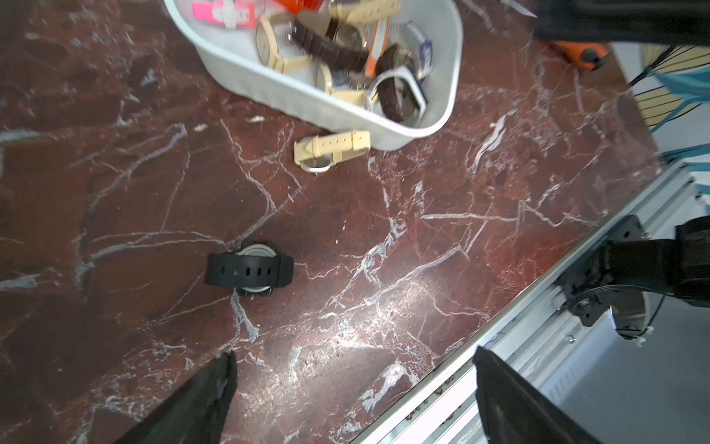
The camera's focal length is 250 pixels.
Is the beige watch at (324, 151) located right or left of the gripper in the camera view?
Left.

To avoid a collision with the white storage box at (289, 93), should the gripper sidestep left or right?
Right.

